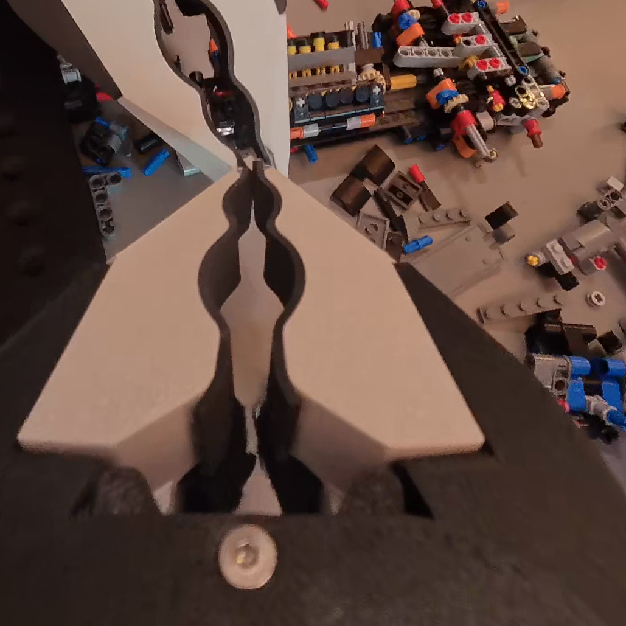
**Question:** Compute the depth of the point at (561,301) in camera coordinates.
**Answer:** 24.7 centimetres

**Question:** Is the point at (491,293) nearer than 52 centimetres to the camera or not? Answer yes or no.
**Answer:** yes

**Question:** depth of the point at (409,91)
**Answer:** 27.3 centimetres

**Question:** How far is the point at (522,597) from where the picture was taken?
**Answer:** 5.6 centimetres

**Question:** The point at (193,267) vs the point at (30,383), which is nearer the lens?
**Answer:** the point at (30,383)

